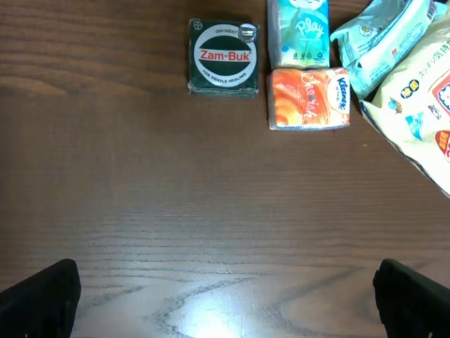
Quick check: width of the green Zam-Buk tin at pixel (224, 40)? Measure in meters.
0.061m.

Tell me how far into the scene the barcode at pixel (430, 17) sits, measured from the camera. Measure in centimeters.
27.9cm.

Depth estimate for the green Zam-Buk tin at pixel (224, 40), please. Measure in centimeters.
27.0cm.

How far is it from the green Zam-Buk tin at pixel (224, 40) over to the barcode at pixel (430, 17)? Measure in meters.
0.193m.

